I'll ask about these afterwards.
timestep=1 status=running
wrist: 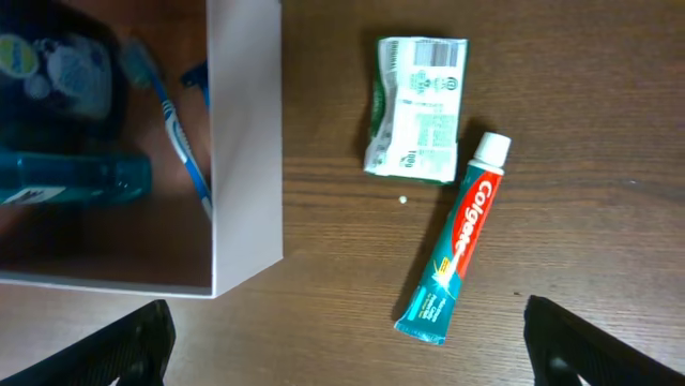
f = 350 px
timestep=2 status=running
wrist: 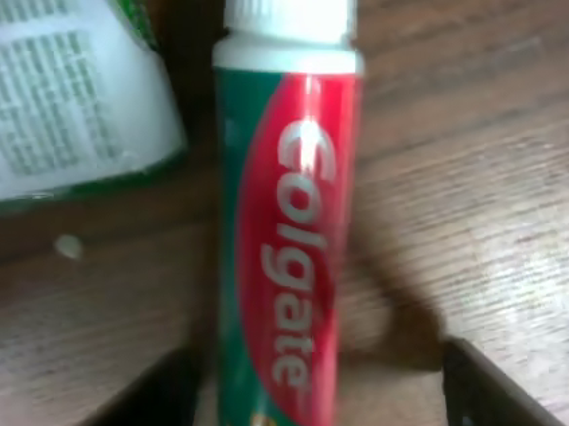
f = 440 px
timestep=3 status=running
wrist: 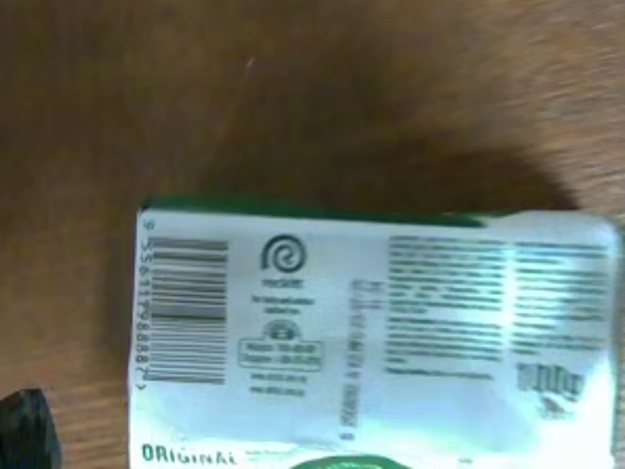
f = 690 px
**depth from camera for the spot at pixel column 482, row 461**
0.118 meters.

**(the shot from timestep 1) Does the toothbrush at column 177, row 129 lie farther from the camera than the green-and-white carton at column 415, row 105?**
Yep.

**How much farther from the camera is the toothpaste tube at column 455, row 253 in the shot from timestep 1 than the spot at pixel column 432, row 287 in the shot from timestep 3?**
0.106 meters.

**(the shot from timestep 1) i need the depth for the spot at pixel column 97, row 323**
0.310 meters.

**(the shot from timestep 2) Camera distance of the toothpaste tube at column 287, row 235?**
0.069 meters.

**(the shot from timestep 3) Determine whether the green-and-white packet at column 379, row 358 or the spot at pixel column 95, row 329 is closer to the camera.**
The green-and-white packet at column 379, row 358.

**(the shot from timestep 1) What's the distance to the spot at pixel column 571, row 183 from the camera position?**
0.220 meters.

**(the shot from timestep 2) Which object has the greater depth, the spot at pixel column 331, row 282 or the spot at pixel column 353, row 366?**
The spot at pixel column 353, row 366.

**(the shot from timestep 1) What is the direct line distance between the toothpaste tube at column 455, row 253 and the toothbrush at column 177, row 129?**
0.231 meters.

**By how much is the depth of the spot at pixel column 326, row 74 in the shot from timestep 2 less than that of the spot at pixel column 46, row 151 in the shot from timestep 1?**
0.195 meters.

